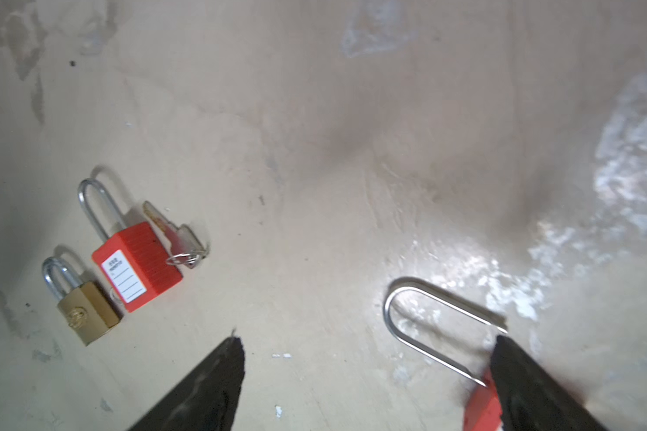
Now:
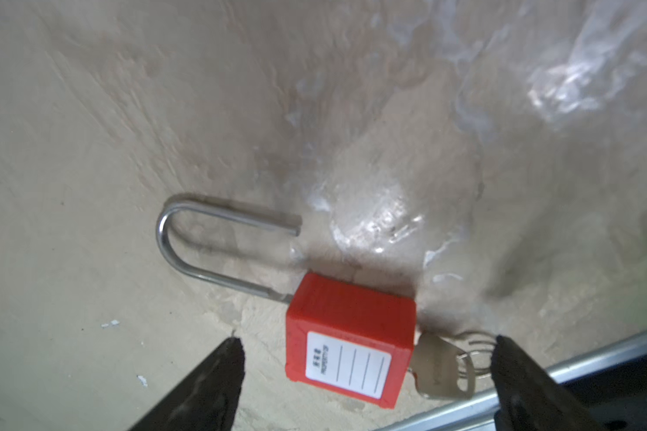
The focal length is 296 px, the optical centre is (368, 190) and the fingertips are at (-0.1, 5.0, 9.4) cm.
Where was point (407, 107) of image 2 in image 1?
[630, 266]
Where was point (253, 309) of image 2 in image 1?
[424, 377]
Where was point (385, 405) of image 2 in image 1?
out of view
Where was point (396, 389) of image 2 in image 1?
out of view
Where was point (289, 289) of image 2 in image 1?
[468, 369]
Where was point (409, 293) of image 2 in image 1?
[578, 399]
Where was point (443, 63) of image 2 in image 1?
out of view
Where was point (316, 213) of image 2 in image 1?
[522, 318]
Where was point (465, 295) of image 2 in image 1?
[635, 415]
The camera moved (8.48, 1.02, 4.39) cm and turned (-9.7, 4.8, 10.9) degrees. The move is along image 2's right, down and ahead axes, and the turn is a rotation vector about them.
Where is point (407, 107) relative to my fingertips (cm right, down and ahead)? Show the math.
Same point in image 1: (630, 266)
Lens distortion: small
Without the rotation = (630, 266) rotated by (9.7, -4.8, -10.9) degrees = (590, 167)
Shift in x = 590 − 407 = 183 px
Pixels from centre = 590 − 368 = 222 px
Depth = (focal length × move right − pixels from centre × move ahead) / shift = (296 × 8.48 − 222 × 4.39) / 183 = (2510.08 − 974.58) / 183 = 1535.5 / 183 = 8.4 cm
Right of the camera ≈ 1.1 cm
Down from the camera ≈ -2.2 cm
Offset = (right, down, depth) − fingertips = (1.1, -2.2, 8.4) − (-0.1, 5.0, 9.4) = (1.2, -7.2, -1.0) cm
Would closing now pinch that exact spot? no
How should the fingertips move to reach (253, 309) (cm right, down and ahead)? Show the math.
Same point in image 1: (424, 377)
Lens distortion: small
Without the rotation = (424, 377) rotated by (9.7, -4.8, -10.9) degrees = (422, 301)
Shift in x = 422 − 253 = 169 px
Pixels from centre = 422 − 368 = 54 px
Depth = (focal length × move right − pixels from centre × move ahead) / shift = (296 × 8.48 − 54 × 4.39) / 169 = (2510.08 − 237.06) / 169 = 2273.02 / 169 = 13.4 cm
Right of the camera ≈ -5.2 cm
Down from the camera ≈ 5.1 cm
Offset = (right, down, depth) − fingertips = (-5.2, 5.1, 13.4) − (-0.1, 5.0, 9.4) = (-5.1, 0.1, 4.0) cm
Would closing now pinch that exact spot? no
